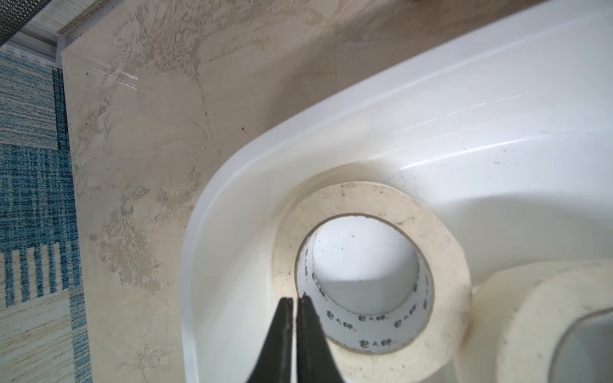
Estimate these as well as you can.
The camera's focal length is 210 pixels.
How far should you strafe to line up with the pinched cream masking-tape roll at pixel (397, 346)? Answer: 57 millimetres to the right
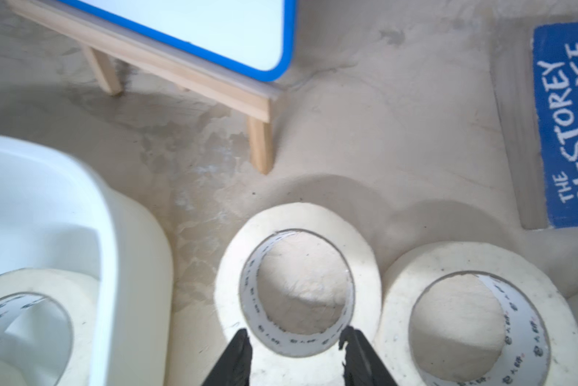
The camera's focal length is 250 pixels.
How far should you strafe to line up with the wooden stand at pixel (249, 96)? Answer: 28 millimetres to the left
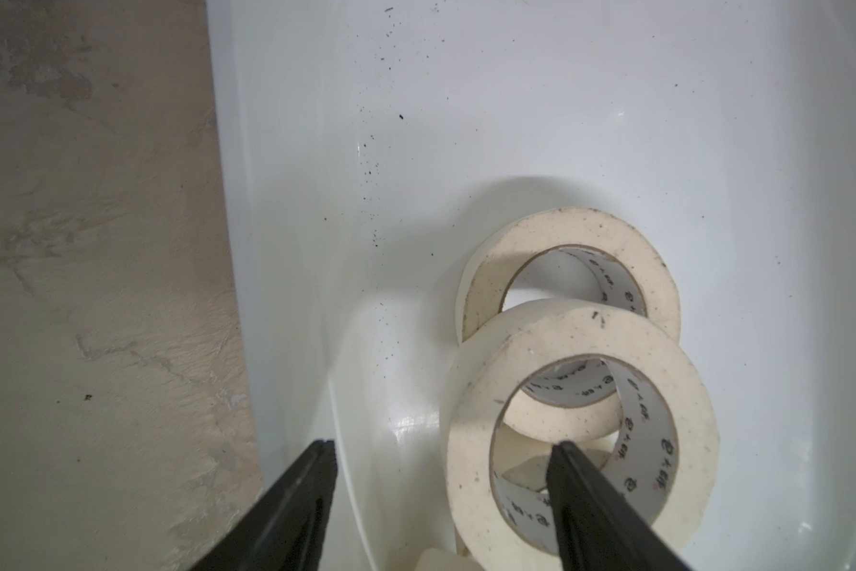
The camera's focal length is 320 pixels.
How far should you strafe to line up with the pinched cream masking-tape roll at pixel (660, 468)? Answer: 93 millimetres to the right
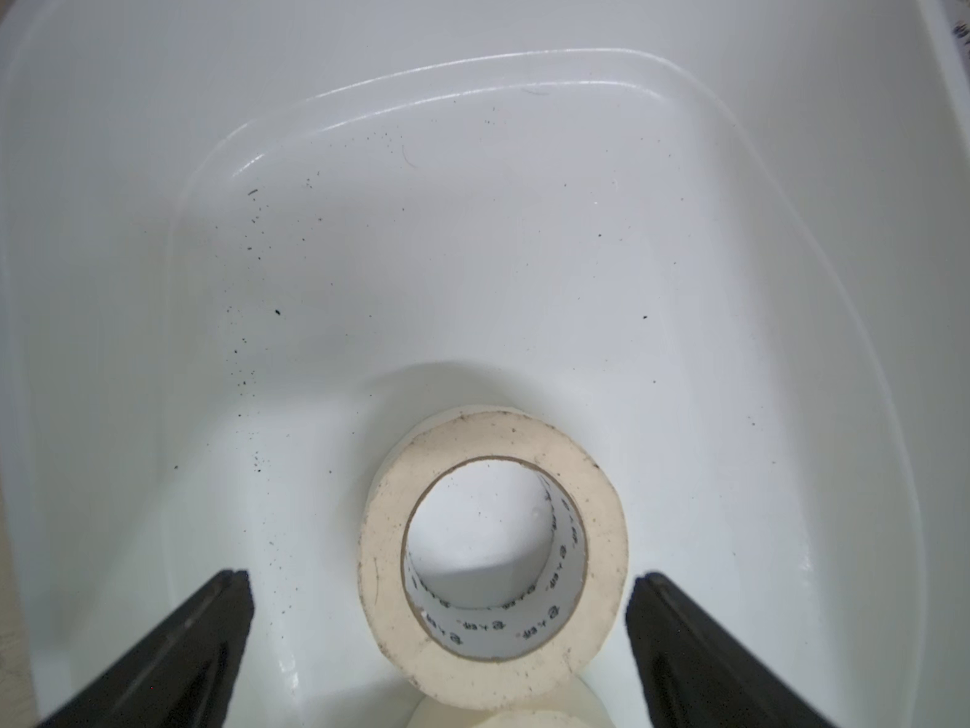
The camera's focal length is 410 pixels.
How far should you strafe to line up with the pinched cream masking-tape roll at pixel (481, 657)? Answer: 15 millimetres to the right
